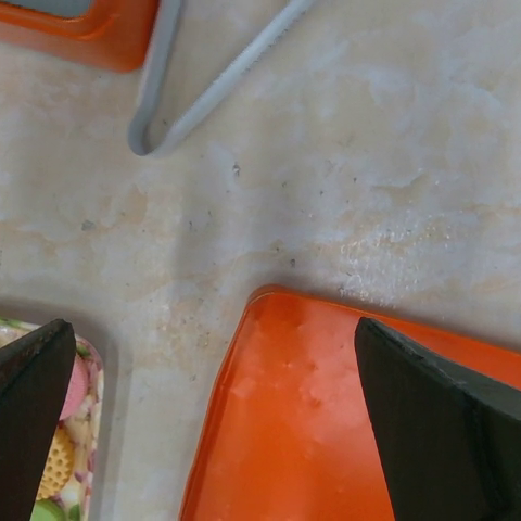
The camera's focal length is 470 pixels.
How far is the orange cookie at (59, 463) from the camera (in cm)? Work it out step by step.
Actual size ≈ 3.5 cm
Edges: (51, 495), (68, 434)
Size in the image = √((68 - 51)² + (495 - 434)²) = 63 px
Distance from the camera = focal length · actual size / size in the image = 470 · 3.5 / 63 = 26.1 cm
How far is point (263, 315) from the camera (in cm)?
25.0
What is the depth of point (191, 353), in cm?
25.8
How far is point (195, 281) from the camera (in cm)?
25.3
